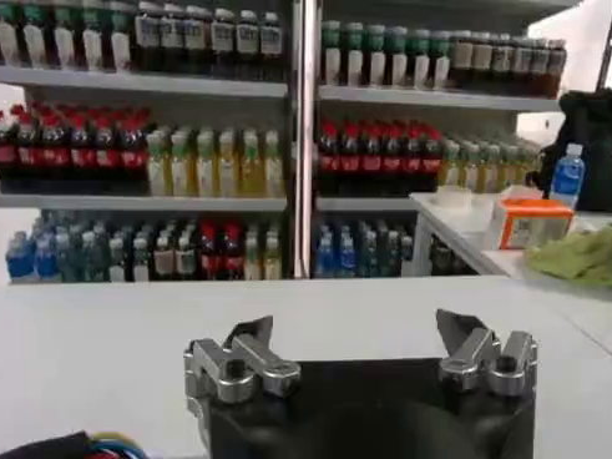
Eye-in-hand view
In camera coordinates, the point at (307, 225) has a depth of 129 cm.
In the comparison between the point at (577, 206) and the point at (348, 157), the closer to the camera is the point at (577, 206).
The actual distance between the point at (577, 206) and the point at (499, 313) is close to 78 cm.
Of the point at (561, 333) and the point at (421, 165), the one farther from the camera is the point at (421, 165).
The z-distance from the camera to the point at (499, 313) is 57 cm.
